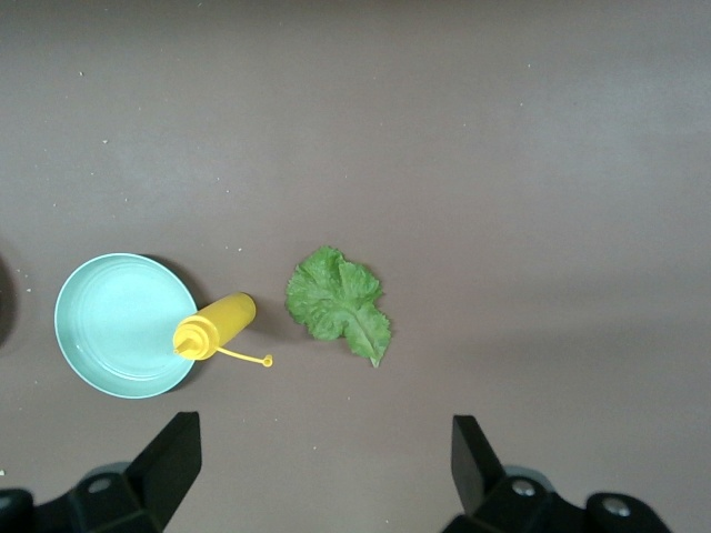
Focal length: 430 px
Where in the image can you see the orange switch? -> not in the image
What is the true 3D distance from pixel [632, 36] to the yellow squeeze bottle at [213, 324]? -> roughly 583 mm
Where in the image do you see a ruffled green lettuce leaf, and how far from the camera (in mm)? -> [337, 303], 557 mm
Pixel [403, 465] is how far from the camera? -> roughly 596 mm
Does this frame include the mint-green plate? Return a boolean. -> true
